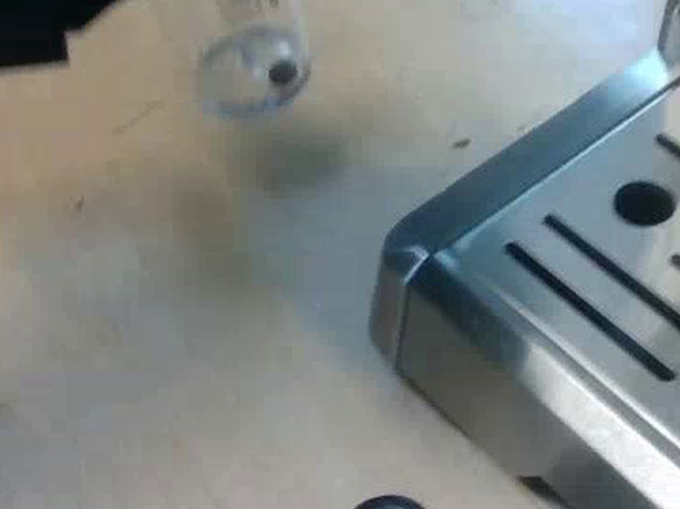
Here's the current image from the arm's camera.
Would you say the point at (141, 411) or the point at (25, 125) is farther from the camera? the point at (25, 125)
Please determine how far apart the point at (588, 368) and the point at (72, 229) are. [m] 0.222 meters
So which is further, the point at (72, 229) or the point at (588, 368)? the point at (72, 229)
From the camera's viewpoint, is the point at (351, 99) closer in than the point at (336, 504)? no
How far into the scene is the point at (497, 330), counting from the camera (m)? 0.324 meters
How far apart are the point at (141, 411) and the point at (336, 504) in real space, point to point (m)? 0.077 meters
